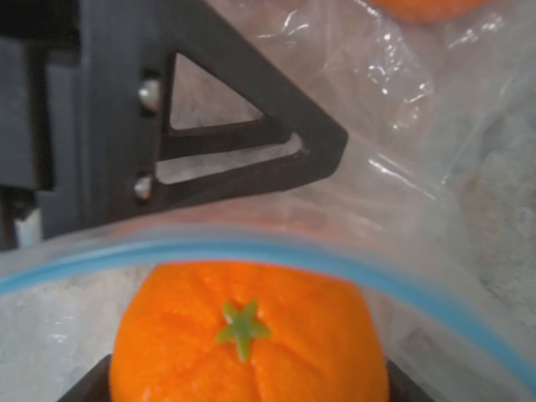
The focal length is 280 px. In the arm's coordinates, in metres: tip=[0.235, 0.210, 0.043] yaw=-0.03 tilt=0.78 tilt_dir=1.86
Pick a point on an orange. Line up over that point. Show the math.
Orange: at (270, 369)
Spot straight below the gripper: (248, 360)
Error right in the image ≈ 0.016 m
Error up in the image ≈ 0.006 m, ignoring height (the point only appears below the landing spot because of the viewpoint)
Image right, in the arm's axes = (cos(yaw), sin(yaw)) = (cos(-0.03), sin(-0.03)) = (1.000, -0.030)
Image up, in the arm's axes = (-sin(yaw), cos(yaw)) = (0.030, 1.000)
Move = error right × image right + error up × image up = 0.016 × (1.000, -0.030) + 0.006 × (0.030, 1.000) = (0.016, 0.006) m
Goal = tip + move = (0.235, 0.210) + (0.016, 0.006) = (0.251, 0.216) m
Distance to move = √(0.016² + 0.006²) = 0.017 m
Lined up before moving (within 0.02 m)? 0.017 < 0.02, so yes
